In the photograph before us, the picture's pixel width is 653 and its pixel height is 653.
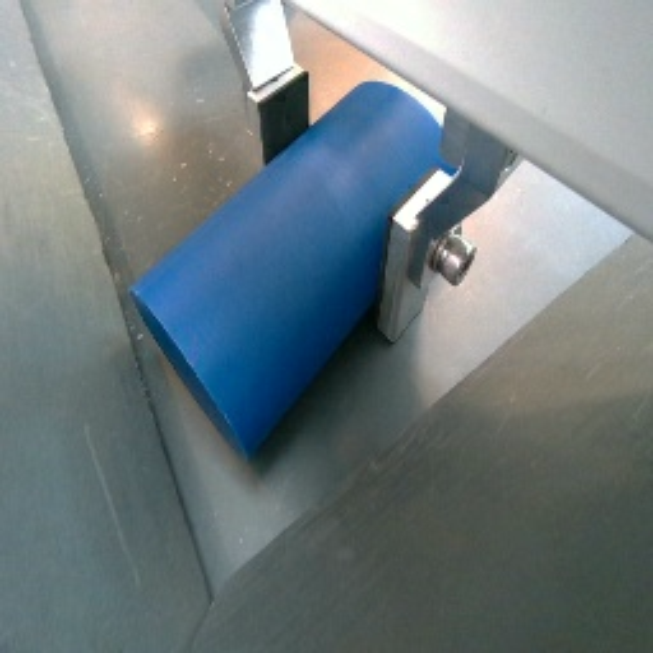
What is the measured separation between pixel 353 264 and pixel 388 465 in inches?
1.96

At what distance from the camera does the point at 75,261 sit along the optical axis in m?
0.13

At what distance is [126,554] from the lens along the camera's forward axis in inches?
3.47

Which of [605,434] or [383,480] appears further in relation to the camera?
[383,480]

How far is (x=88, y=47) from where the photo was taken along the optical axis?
0.23 m

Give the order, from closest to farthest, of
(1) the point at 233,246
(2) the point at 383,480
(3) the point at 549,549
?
(3) the point at 549,549 < (2) the point at 383,480 < (1) the point at 233,246

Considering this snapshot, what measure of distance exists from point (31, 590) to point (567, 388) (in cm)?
11.6

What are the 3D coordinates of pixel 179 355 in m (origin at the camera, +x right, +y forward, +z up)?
(-0.039, 0.112, -0.006)

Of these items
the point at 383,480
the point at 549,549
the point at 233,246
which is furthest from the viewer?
the point at 233,246

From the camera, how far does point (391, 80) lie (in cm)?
20.1

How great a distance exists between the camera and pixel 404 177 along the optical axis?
0.451ft

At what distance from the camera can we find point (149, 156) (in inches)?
7.20

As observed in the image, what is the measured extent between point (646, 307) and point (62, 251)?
0.17 meters

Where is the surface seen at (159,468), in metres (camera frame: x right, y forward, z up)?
(-0.043, 0.107, -0.029)

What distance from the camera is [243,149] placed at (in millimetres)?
183

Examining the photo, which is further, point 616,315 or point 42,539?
point 616,315

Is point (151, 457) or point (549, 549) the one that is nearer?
point (549, 549)

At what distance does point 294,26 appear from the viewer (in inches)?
8.97

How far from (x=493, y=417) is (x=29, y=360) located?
0.12 meters

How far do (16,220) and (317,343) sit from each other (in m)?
0.10

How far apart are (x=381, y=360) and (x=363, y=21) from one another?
0.08 metres

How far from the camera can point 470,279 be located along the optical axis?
0.479 feet

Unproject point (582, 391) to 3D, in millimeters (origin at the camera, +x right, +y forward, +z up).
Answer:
(58, 87, -11)
